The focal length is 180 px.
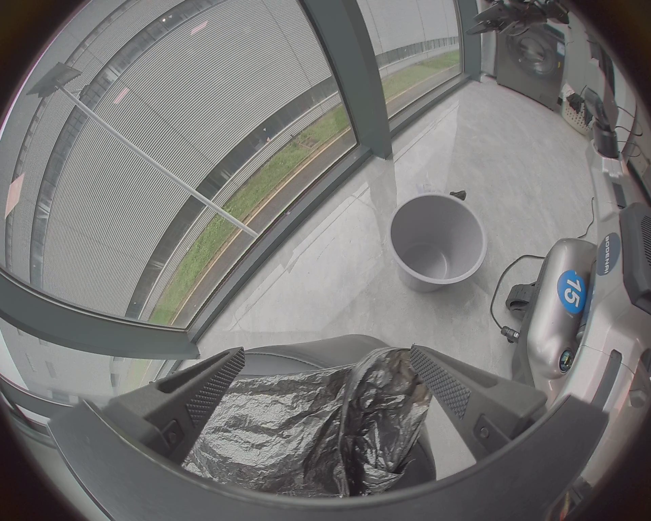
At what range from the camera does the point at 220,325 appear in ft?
2.514

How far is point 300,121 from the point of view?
1.817 ft

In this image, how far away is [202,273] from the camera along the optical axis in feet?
2.261

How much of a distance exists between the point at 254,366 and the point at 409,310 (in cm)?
48.9

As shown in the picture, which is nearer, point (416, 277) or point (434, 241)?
point (416, 277)

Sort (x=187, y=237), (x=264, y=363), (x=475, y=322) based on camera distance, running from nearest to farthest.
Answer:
(x=264, y=363) → (x=475, y=322) → (x=187, y=237)

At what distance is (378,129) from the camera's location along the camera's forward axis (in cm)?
61.3

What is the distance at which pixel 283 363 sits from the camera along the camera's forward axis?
15.8 centimetres

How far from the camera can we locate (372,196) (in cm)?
71.0

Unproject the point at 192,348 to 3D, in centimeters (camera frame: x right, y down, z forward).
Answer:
(-74.6, 48.9, 76.6)

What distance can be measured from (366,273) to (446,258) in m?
0.274

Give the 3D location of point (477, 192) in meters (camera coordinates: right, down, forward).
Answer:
(0.622, -0.281, 0.556)

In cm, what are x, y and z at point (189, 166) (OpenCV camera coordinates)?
(-42.4, -29.2, 41.8)

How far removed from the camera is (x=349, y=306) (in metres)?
0.587

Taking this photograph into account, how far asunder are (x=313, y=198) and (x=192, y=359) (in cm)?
106.3

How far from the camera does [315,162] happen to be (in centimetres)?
73.1

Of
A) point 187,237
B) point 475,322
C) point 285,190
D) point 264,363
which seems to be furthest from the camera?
point 285,190

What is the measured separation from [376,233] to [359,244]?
0.076 meters

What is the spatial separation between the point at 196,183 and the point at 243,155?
0.183 meters

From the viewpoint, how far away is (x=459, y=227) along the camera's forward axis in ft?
1.242

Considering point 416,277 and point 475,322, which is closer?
point 416,277

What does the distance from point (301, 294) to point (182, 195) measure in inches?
21.70

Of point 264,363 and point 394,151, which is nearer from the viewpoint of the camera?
point 264,363
